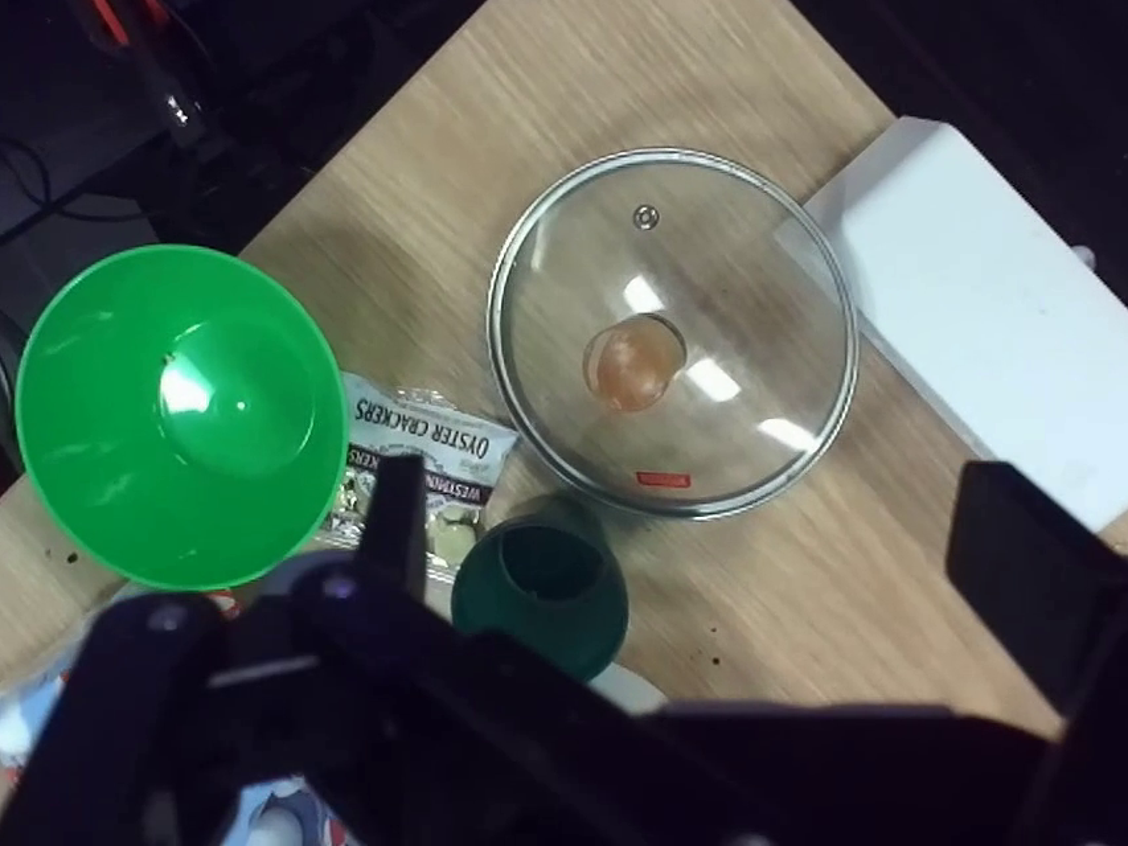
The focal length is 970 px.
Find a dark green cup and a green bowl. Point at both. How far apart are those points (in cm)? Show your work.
Dark green cup: pixel (542, 590), depth ≈ 46.0 cm
Green bowl: pixel (183, 424), depth ≈ 50.6 cm
Offset in the image plane ≈ 20.1 cm
Depth offset = 50.6 − 46.0 = 4.6 cm
Distance = √(offset in the image plane² + depth offset²) = √(20.1² + 4.6²) = 20.6 cm
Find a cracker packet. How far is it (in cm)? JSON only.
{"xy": [406, 421], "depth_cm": 48.6}
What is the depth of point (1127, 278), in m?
1.171
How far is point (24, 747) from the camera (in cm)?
47.8
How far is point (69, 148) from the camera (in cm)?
51.8
